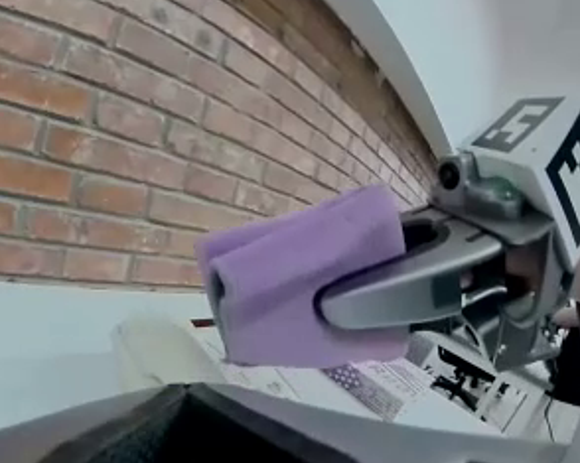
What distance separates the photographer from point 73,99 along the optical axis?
0.31 meters

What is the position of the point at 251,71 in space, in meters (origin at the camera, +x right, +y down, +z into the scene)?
(-0.058, -0.305, 0.537)

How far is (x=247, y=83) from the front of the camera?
21.15 inches

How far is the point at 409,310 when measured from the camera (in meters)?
0.17

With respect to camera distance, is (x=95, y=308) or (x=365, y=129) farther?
(x=365, y=129)

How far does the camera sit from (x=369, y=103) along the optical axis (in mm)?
909

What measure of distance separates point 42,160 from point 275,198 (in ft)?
1.58

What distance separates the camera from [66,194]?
333 millimetres

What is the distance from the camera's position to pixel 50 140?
11.72 inches

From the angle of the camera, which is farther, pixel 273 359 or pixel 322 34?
pixel 322 34

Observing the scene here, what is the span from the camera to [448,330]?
0.22 metres

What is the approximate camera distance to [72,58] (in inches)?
11.45

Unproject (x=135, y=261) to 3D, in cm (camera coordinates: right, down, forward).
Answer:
(-25.4, 5.0, 44.9)

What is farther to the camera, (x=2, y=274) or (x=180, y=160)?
(x=180, y=160)

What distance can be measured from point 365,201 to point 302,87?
577 millimetres

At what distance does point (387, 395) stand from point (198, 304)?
0.35 m

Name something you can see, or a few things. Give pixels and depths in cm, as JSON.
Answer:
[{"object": "phone", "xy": [148, 345], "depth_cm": 20.1}, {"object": "purple cloth", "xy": [306, 274], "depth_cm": 16.5}]

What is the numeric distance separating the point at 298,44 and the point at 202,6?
0.832 feet
